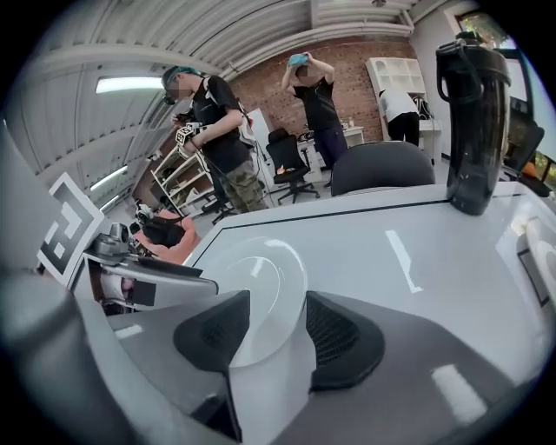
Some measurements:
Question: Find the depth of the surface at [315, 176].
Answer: roughly 2.27m

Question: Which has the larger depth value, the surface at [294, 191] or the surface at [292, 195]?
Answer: the surface at [292, 195]

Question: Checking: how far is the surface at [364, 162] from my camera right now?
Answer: roughly 0.44m

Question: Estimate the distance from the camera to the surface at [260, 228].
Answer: roughly 0.23m

